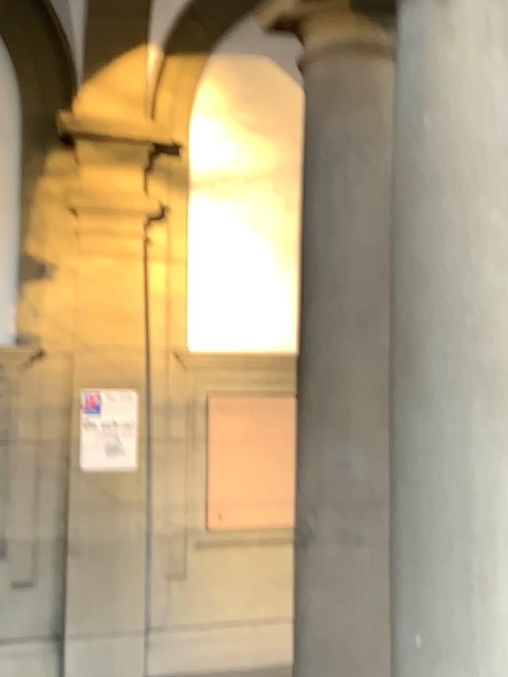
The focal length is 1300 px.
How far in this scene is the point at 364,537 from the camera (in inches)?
142

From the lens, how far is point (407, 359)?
3.15m

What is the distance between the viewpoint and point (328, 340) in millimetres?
3746

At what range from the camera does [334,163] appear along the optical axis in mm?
3780

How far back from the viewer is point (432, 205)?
312 cm

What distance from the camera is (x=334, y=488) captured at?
145 inches

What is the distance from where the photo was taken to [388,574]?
3.37m

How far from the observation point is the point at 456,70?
124 inches

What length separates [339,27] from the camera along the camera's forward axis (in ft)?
12.4
